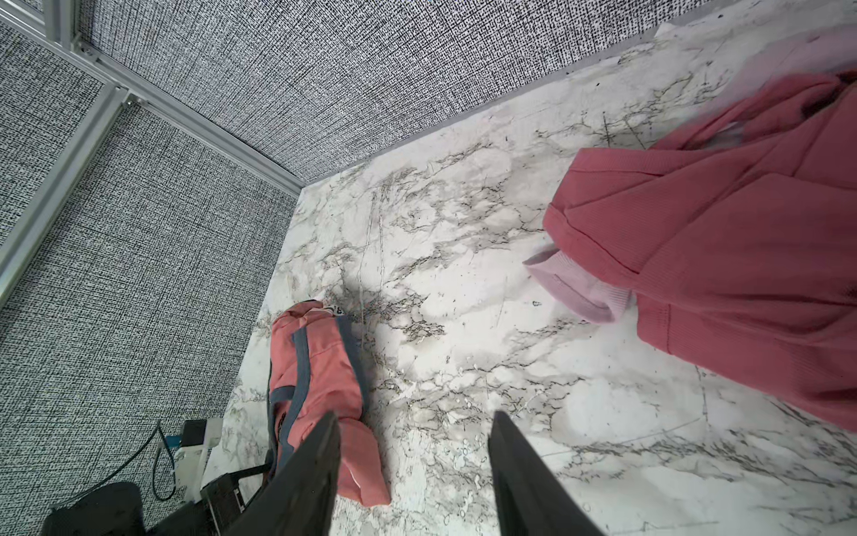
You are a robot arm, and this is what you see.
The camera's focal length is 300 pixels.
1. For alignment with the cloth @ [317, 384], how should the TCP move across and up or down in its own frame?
4.7 in left / 8.1 in down
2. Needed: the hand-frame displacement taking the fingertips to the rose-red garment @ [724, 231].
6.8 in right / 1.0 in up / 3.6 in forward
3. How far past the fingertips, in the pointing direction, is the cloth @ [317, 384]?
~7.9 in
